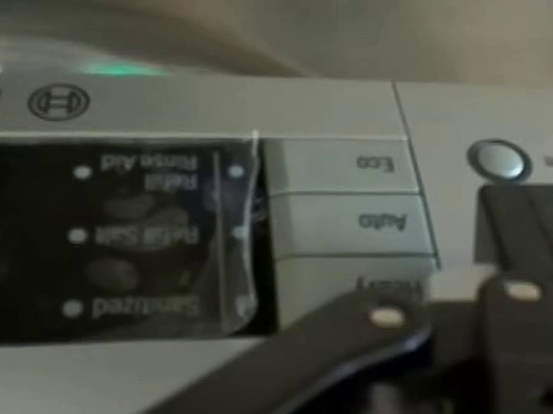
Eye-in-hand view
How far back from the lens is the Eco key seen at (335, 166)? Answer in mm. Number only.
187
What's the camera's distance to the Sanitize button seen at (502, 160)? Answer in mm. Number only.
191
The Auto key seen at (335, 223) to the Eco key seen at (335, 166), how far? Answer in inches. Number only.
0.6
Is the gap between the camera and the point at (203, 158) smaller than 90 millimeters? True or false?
false
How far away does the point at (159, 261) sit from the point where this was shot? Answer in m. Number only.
0.170
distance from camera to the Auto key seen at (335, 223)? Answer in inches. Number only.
7.0
